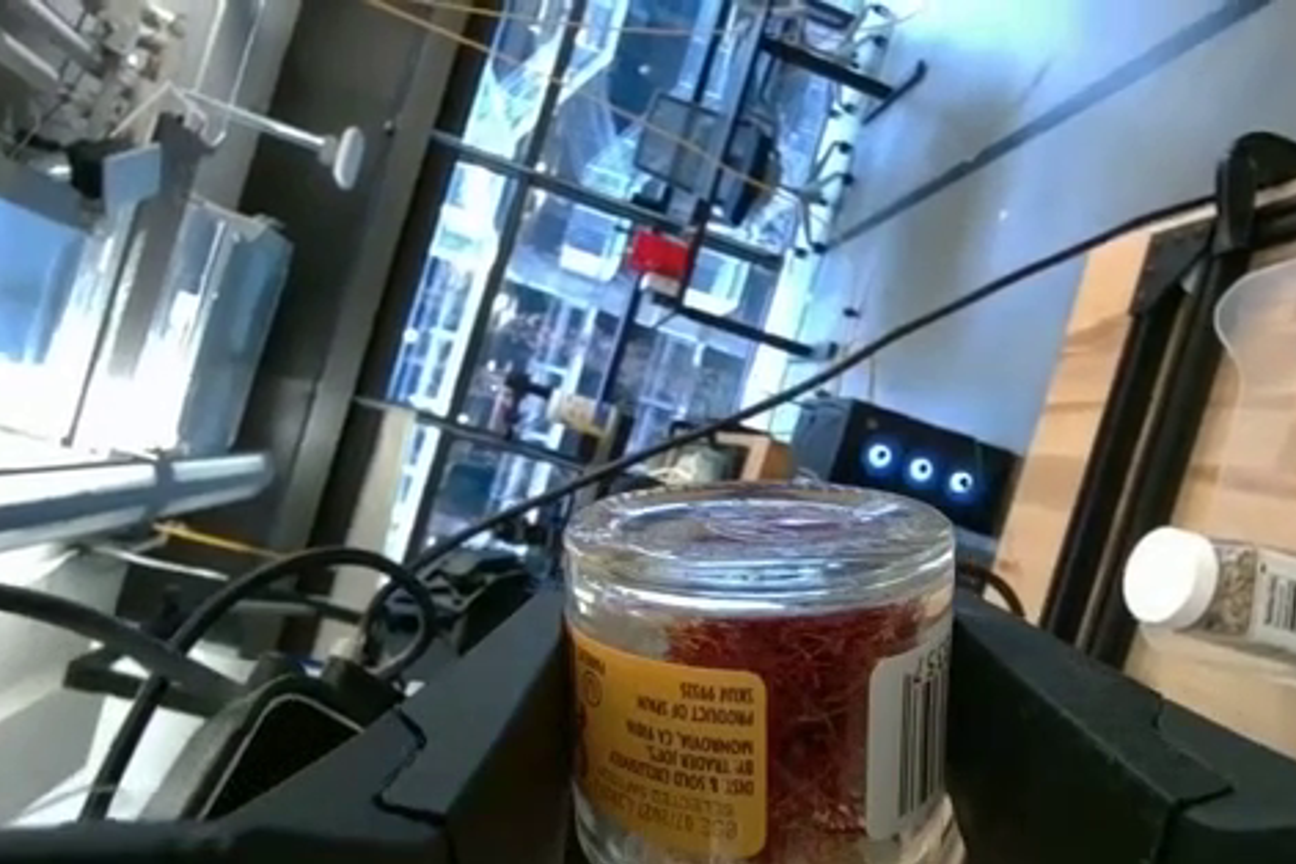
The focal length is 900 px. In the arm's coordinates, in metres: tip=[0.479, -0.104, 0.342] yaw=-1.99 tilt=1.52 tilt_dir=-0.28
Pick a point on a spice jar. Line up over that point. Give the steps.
Spice jar: pixel (1289, 609)
Going straight down, the gripper lands: right of the image
Error right in the image ≈ -0.085 m
Error up in the image ≈ 0.235 m
Image right, in the arm's axes = (cos(yaw), sin(yaw)) = (cos(-1.99), sin(-1.99)) = (-0.407, -0.913)
Image up, in the arm's axes = (-sin(yaw), cos(yaw)) = (0.913, -0.407)
Move = error right × image right + error up × image up = -0.085 × (-0.407, -0.913) + 0.235 × (0.913, -0.407) = (0.249, -0.018) m
Target = tip + move = (0.479, -0.104) + (0.249, -0.018) = (0.728, -0.122) m
Length of the move = √(0.249² + (-0.018)²) = 0.250 m
Lined up to begin with (within 0.02 m)? 0.250 ≥ 0.02, so no
